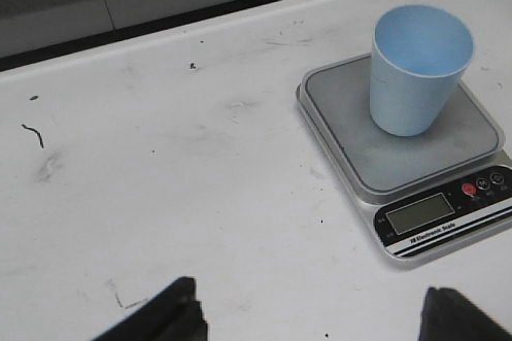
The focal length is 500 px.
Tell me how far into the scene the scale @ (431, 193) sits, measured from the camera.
16.5 in

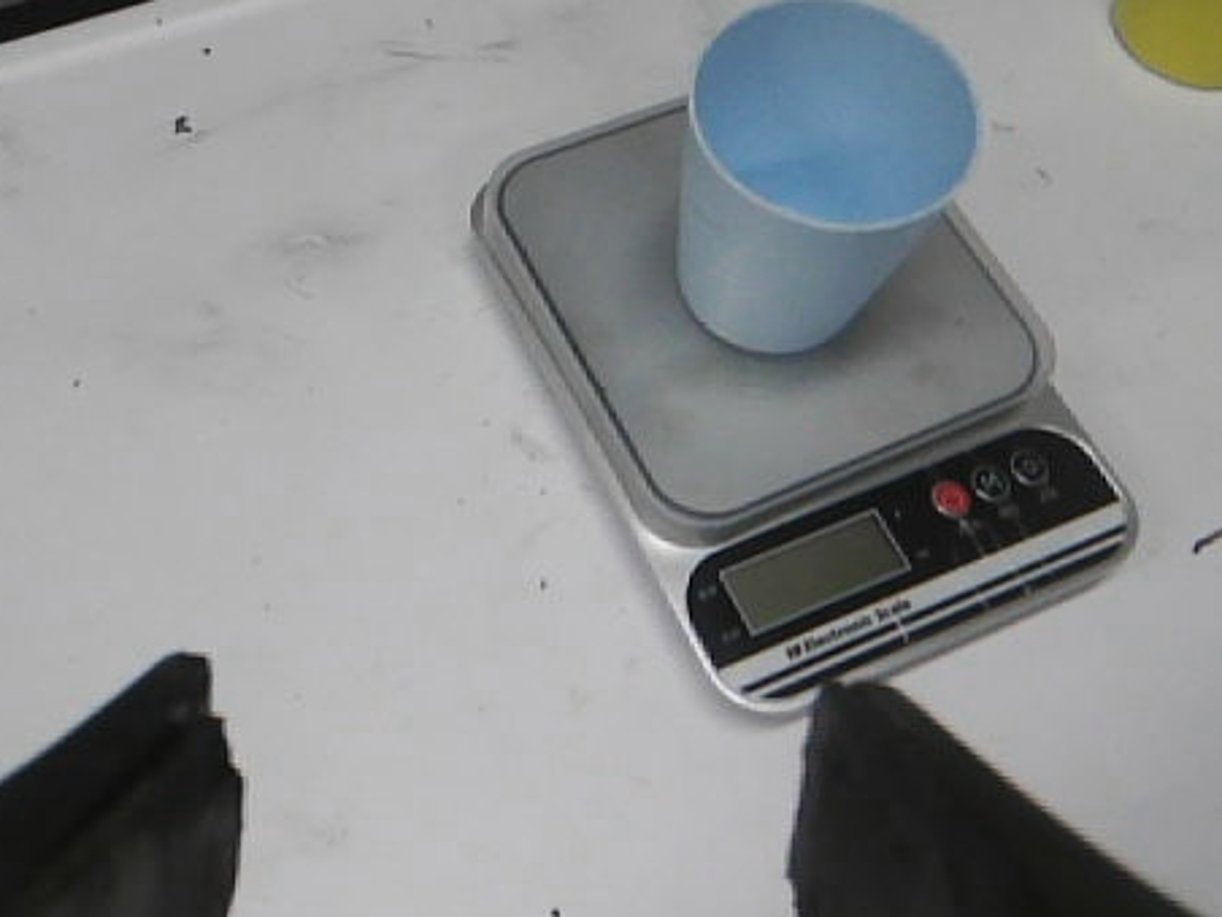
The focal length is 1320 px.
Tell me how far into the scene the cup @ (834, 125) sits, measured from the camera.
14.9 in

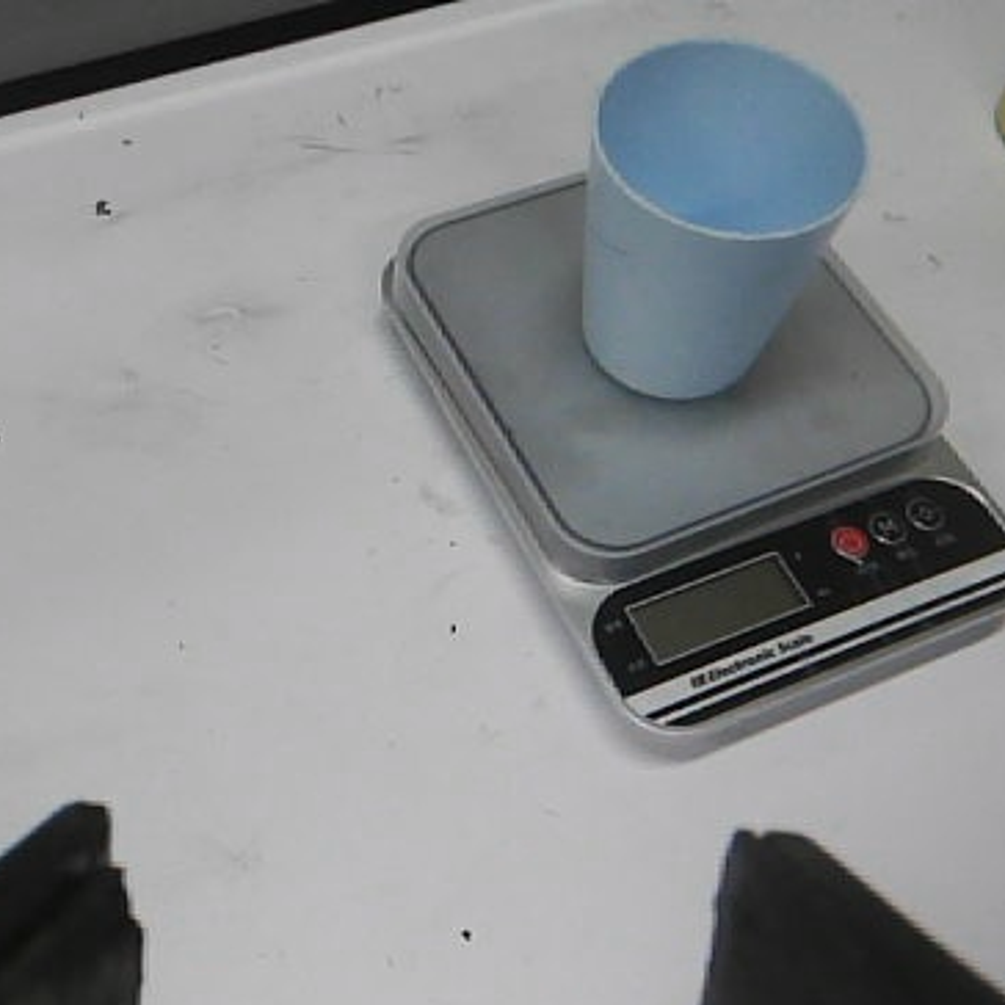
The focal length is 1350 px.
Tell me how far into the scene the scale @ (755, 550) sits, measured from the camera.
16.4 in

